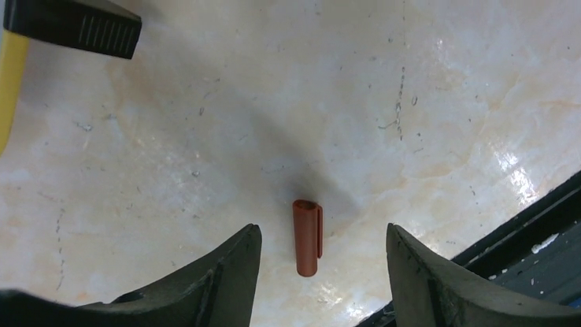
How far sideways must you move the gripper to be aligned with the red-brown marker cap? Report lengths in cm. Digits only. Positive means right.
-0.8
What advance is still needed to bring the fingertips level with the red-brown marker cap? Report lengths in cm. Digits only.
0.6
